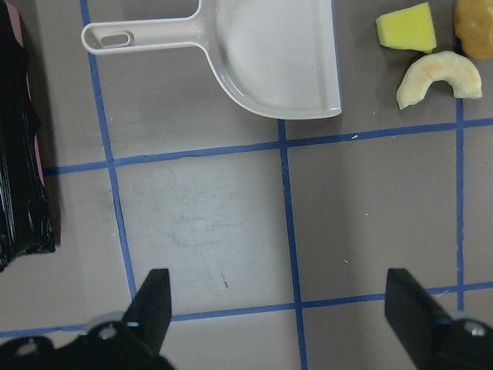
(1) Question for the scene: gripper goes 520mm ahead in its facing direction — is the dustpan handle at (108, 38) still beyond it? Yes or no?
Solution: No
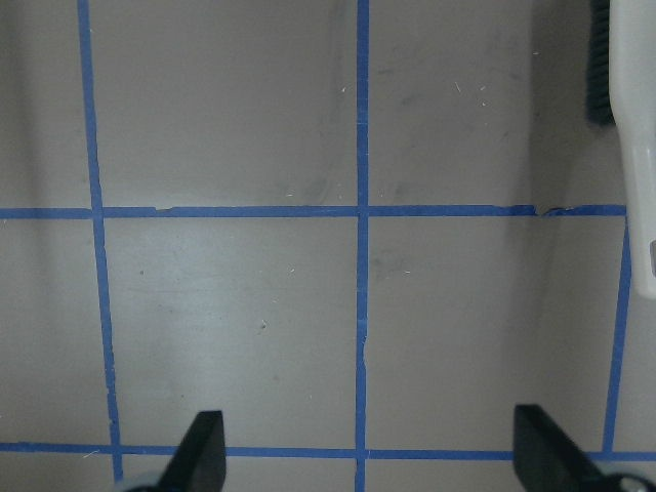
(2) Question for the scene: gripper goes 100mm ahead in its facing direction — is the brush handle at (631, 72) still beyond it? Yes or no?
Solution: Yes
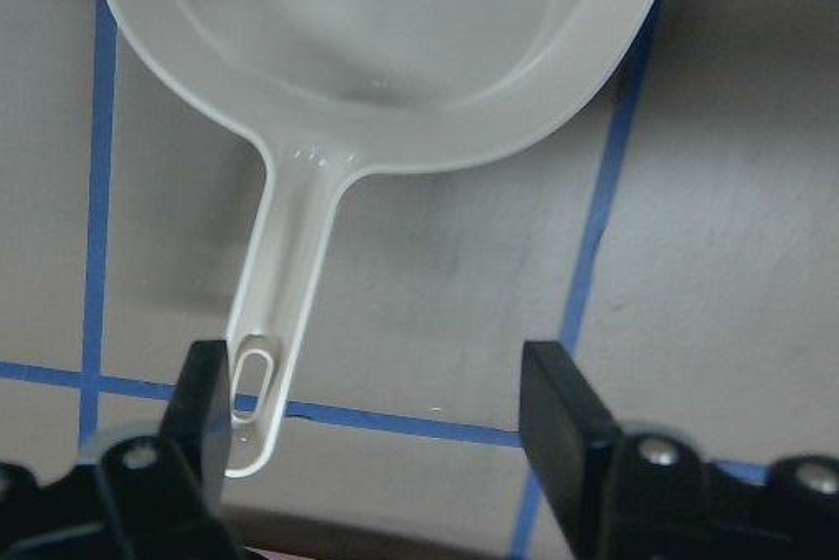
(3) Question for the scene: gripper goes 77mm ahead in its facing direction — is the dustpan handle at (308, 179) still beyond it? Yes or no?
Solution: Yes
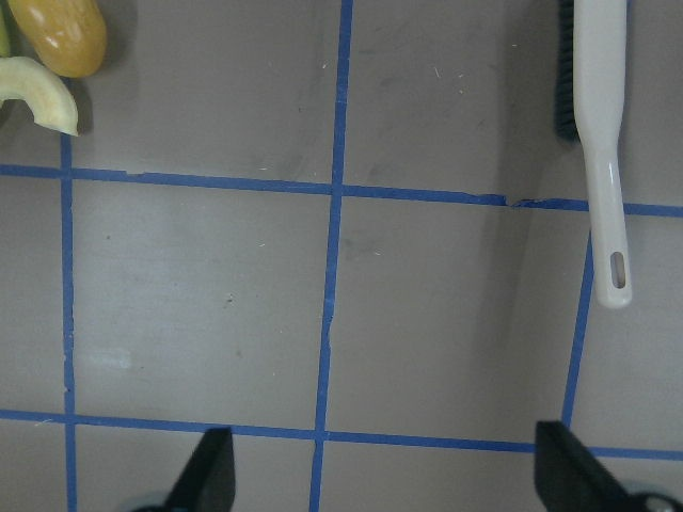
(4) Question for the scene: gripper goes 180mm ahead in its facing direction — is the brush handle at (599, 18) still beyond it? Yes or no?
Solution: Yes
